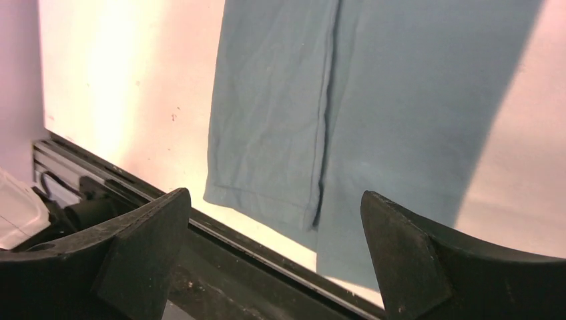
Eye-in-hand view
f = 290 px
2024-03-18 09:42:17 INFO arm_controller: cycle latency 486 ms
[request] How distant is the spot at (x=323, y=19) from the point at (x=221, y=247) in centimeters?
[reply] 28
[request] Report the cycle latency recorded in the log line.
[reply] The recorded cycle latency is 486 ms.
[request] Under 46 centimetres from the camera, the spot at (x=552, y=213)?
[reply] Yes
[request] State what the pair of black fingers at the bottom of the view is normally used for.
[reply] Gripping and picking up objects
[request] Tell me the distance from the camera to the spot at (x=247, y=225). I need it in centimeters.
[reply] 33
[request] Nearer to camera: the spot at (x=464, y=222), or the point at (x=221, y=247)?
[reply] spot at (x=464, y=222)
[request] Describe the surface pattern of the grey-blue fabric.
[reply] Plain, with faint creases
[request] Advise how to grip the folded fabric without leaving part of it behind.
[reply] Pinch all its layers together
